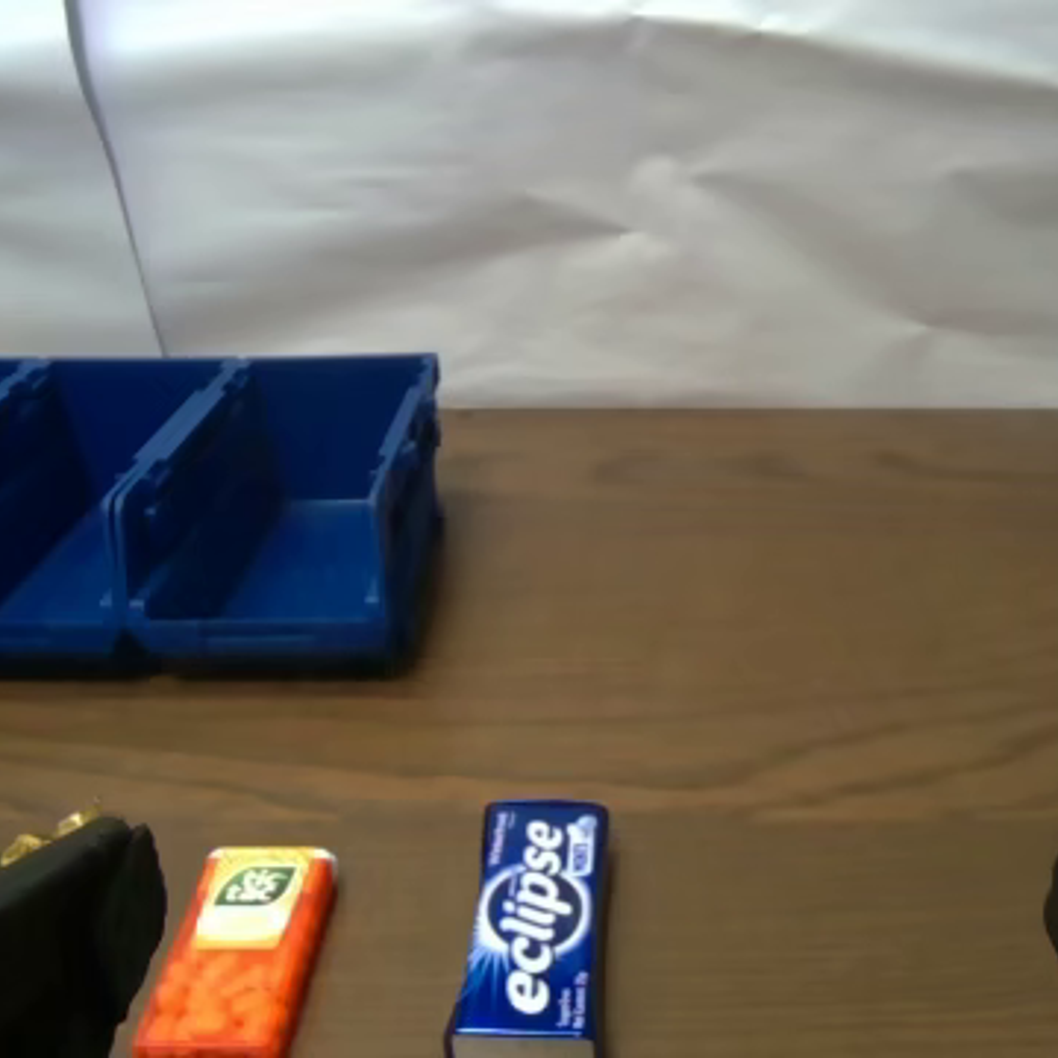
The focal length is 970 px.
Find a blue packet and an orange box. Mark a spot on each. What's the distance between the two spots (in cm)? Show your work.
Blue packet: pixel (524, 1015), depth ≈ 23.9 cm
Orange box: pixel (230, 983), depth ≈ 25.4 cm
Offset across the image ≈ 8.0 cm
Depth offset = 25.4 − 23.9 = 1.5 cm
Total distance = √(offset across the image² + depth offset²) = √(8.0² + 1.5²) = 8.1 cm
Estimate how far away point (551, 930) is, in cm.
25.9
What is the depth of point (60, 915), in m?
0.082
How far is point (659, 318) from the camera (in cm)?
59.0
